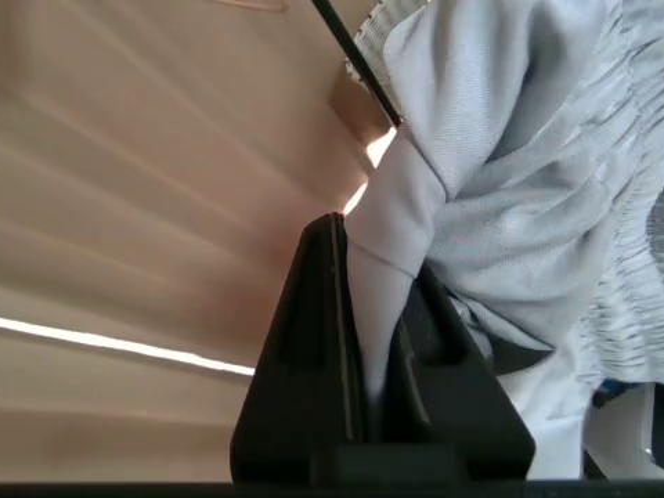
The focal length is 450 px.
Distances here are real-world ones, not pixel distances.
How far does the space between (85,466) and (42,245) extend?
35.3cm

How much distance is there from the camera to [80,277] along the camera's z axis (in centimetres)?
58.2

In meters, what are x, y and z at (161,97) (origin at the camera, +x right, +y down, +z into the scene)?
(-0.243, -0.215, 0.626)

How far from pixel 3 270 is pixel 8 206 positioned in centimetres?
7.3

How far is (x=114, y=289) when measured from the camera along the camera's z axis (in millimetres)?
633

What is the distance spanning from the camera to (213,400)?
87.6 centimetres

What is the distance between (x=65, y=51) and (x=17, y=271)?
262mm

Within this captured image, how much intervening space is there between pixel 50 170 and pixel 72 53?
140 millimetres

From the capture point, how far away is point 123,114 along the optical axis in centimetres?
58.4

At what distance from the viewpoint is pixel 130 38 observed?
56.5 cm

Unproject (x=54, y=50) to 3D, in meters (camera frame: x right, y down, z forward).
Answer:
(-0.314, -0.225, 0.493)

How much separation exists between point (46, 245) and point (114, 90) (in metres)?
0.213

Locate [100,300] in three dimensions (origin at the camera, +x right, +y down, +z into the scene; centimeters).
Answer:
(-32.6, 7.2, 61.6)

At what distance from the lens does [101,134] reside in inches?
22.19

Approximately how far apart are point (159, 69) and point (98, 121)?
11.8 cm

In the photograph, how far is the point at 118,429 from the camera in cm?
69.2

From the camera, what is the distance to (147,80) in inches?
23.64

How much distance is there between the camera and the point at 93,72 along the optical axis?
53.6 cm
